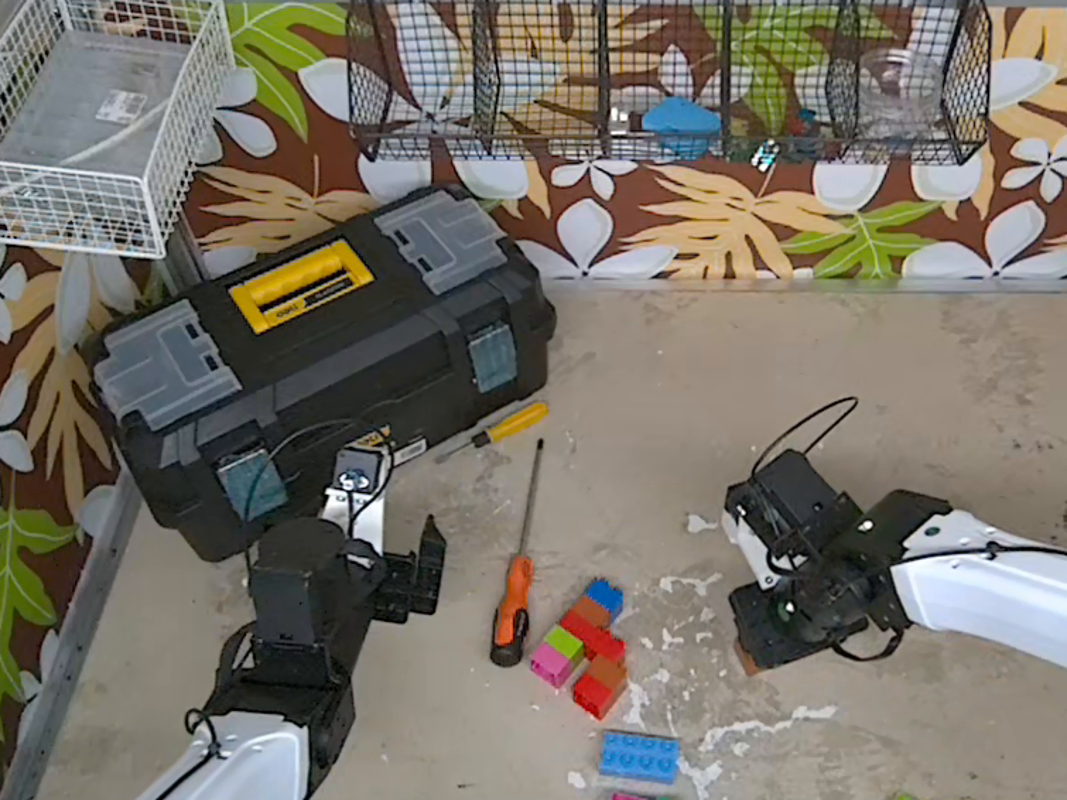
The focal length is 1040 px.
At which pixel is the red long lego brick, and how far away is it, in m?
(597, 639), 0.923 m
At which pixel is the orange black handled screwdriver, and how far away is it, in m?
(510, 626), 0.928 m
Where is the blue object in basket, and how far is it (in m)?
(684, 127), 0.962 m
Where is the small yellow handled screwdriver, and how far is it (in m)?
(505, 428), 1.090 m
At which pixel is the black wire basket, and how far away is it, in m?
(673, 48), 1.018 m
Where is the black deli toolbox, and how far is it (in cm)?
(264, 389), 90.3 cm
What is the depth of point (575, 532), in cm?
101.8
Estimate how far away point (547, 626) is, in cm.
94.2
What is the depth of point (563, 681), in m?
0.915
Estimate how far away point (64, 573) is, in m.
1.014
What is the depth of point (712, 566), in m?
0.995
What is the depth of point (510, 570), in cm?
98.5
